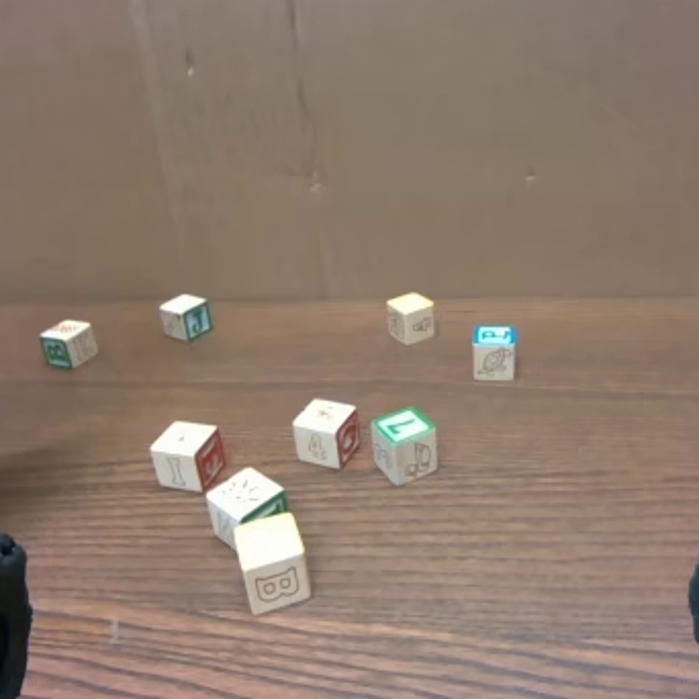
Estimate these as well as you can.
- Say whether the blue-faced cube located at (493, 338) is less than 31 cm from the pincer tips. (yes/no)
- no
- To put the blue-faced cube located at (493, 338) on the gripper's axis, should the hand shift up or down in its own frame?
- down
